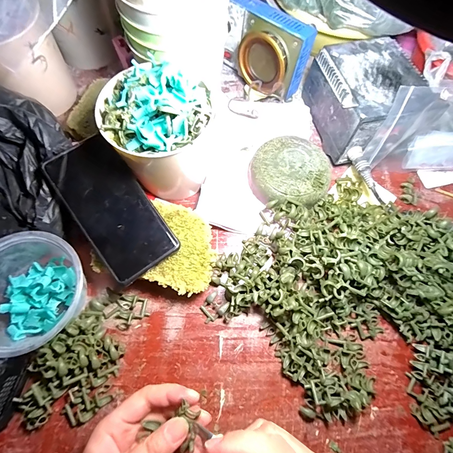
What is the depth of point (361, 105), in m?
0.334
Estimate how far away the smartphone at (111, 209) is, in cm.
29.6
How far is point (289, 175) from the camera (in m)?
0.350
